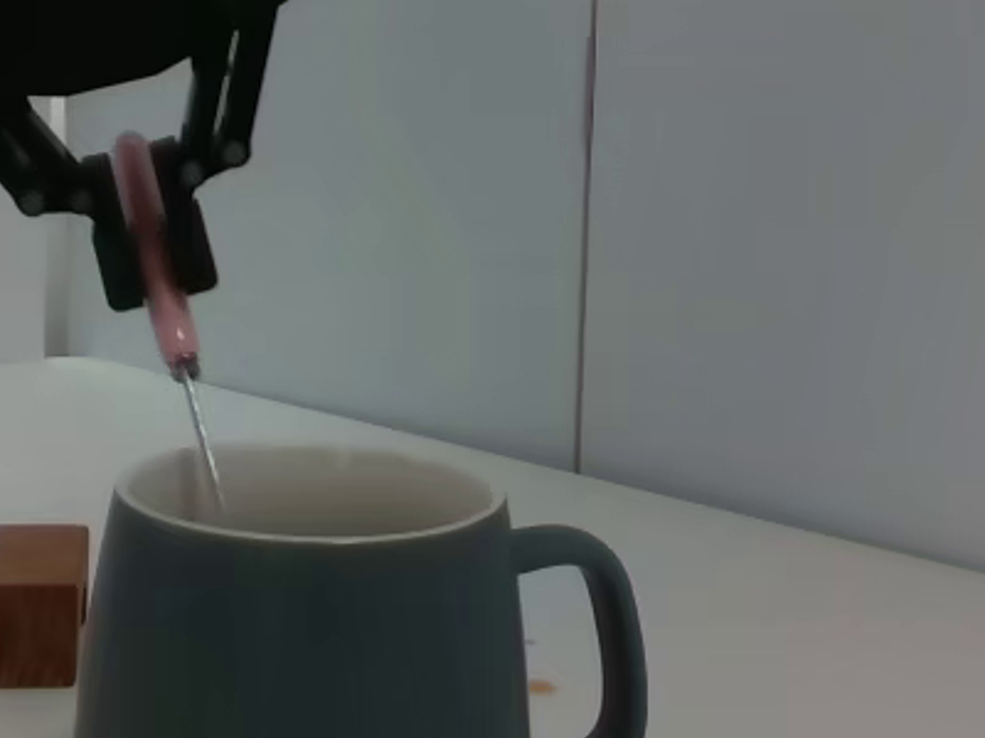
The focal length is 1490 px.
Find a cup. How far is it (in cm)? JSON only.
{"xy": [291, 680], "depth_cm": 25.7}
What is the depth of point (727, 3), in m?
0.66
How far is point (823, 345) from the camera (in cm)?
63.1
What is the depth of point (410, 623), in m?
0.26
